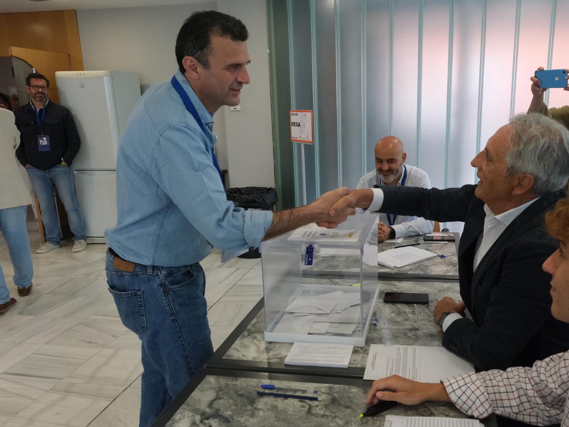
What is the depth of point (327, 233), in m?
1.509
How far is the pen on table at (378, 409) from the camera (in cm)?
109.3
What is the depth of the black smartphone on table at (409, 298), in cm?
171.9
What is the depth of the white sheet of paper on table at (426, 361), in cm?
128.9
